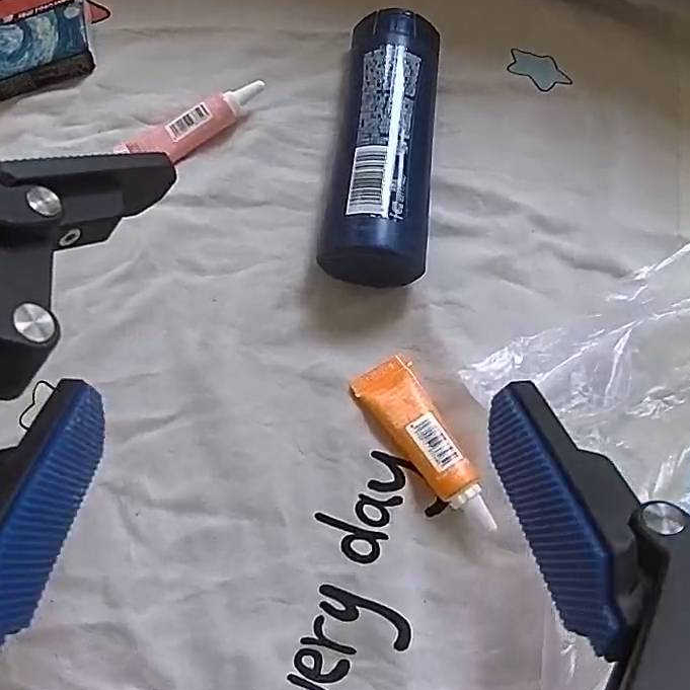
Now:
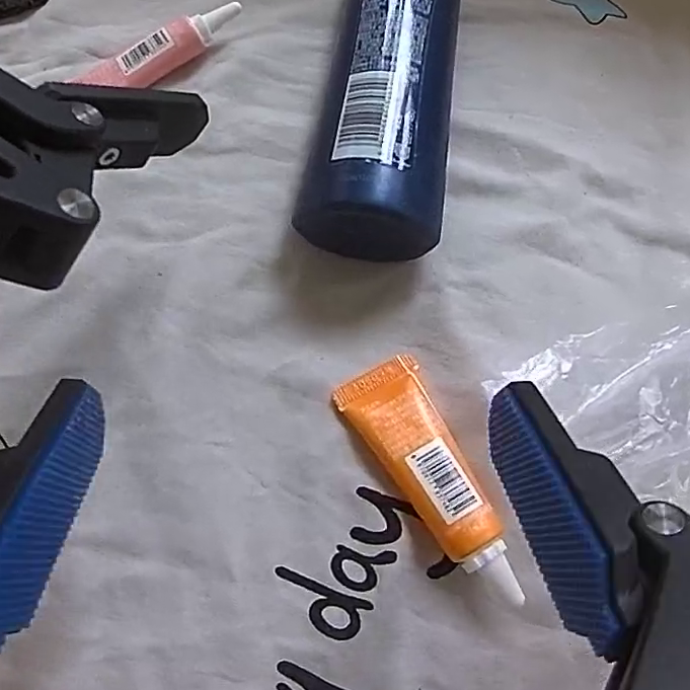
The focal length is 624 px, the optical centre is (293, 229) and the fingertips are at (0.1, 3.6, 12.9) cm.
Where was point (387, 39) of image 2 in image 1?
[383, 119]
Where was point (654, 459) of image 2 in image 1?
[578, 419]
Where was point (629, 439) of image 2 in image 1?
[563, 407]
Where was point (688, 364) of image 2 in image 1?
[607, 355]
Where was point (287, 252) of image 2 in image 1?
[311, 281]
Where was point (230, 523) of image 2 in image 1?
[279, 482]
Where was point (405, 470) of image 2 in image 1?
[406, 437]
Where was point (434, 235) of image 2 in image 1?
[420, 268]
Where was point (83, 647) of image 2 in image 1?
[166, 588]
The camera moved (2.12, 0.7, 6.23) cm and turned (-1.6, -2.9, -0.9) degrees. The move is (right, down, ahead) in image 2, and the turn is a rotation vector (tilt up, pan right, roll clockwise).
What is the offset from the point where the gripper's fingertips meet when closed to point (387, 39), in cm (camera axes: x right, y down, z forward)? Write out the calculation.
In image 1: (383, 119)
Lens distortion: small
Without the rotation = (383, 119) rotated by (1.6, 2.9, 0.9) degrees = (418, 102)
Shift in y = 102 − 39 = 63 px
Pixels from centre = 102 − 229 = -127 px
Depth = (focal length × move down − pixels from centre × move ahead) ÷ shift = (624 × 0.7 − (-127) × 6.23) ÷ 63 = (436.8 − (-791.21)) ÷ 63 = 1228.01 ÷ 63 = 19.5 cm
Right of the camera ≈ 3.1 cm
Down from the camera ≈ -6.2 cm
Offset = (right, down, depth) − fingertips = (3.1, -6.2, 19.5) − (0.1, 3.6, 12.9) = (3.0, -9.8, 6.6) cm
Would closing now pinch that exact spot? no
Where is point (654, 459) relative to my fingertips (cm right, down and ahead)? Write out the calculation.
In image 1: (578, 419)
Lens distortion: too large to triangulate
Estimated depth ≈ 13.5 cm
Right of the camera ≈ 9.4 cm
Down from the camera ≈ 6.0 cm
Offset = (right, down, depth) − fingertips = (9.4, 6.0, 13.5) − (0.1, 3.6, 12.9) = (9.3, 2.4, 0.6) cm
Would closing now pinch that exact spot? no
